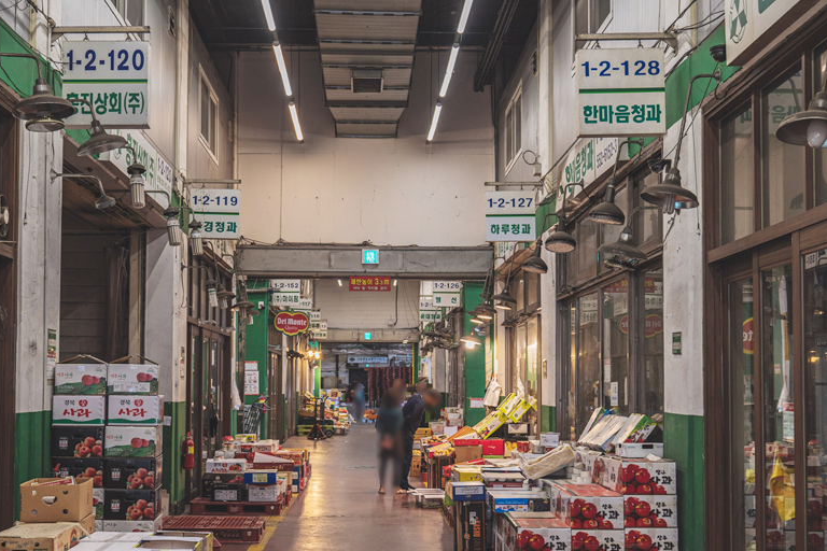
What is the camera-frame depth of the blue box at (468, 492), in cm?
737.5
